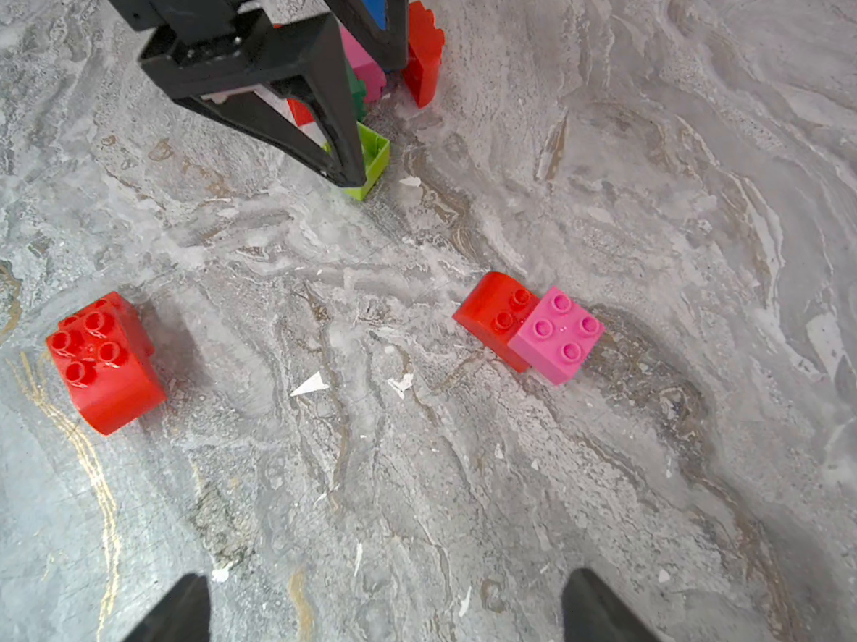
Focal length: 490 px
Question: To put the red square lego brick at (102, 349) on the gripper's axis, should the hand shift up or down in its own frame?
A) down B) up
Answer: A)

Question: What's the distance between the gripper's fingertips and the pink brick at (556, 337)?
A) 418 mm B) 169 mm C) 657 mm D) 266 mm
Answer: B)

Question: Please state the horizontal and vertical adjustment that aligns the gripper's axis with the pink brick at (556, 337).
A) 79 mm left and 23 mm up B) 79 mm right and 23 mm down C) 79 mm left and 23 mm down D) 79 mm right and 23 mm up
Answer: B)

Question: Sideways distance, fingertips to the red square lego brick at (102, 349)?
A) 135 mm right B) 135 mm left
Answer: B)

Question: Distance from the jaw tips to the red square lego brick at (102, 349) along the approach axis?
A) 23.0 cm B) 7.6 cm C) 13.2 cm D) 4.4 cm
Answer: C)

